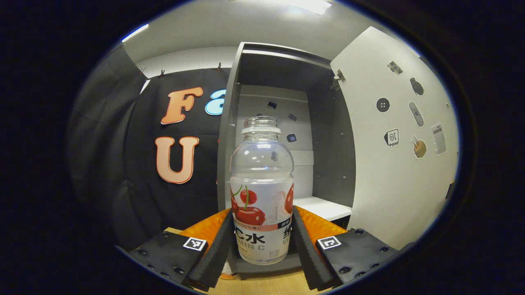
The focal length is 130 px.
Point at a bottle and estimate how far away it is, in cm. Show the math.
Location: (261, 161)
Edge pixels: (230, 190), (293, 190)
Size in the image = 293 - 230 = 63 px
Physical size ~ 5.4 cm
Distance from the camera = focal length * physical size / size in the image = 130 * 5.4 / 63 = 11.1 cm
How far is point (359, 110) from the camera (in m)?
0.279
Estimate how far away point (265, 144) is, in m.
0.111
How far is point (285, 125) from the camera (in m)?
0.593
